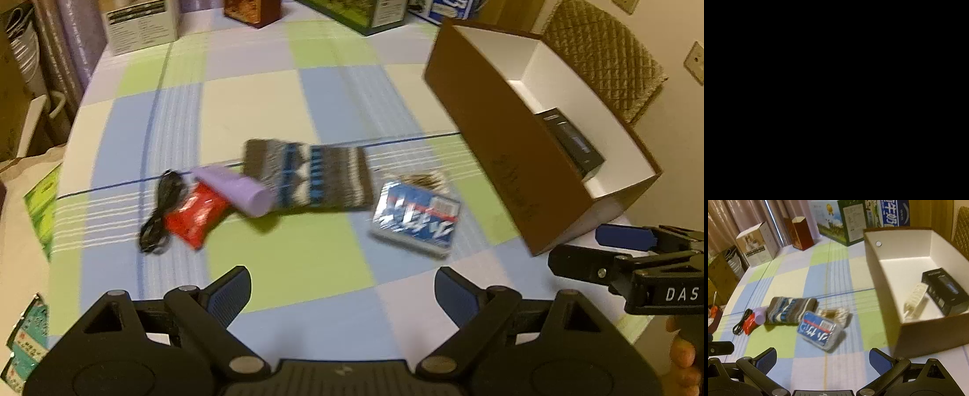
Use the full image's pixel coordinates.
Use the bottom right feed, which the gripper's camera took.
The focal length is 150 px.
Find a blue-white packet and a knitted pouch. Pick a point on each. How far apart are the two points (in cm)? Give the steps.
Blue-white packet: pixel (818, 333), depth ~ 28.5 cm
Knitted pouch: pixel (791, 310), depth ~ 36.2 cm
Difference in the image plane ~ 8.2 cm
Depth difference = 36.2 - 28.5 = 7.7 cm
Straight-line distance = sqrt(difference in the image plane**2 + depth difference**2) = sqrt(8.2**2 + 7.7**2) = 11.2 cm
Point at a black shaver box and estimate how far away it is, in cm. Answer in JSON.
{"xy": [946, 293], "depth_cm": 24.2}
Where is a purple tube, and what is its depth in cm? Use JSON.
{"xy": [759, 316], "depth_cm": 34.2}
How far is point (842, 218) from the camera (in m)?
0.47
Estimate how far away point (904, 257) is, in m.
0.42
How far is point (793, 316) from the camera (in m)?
0.35
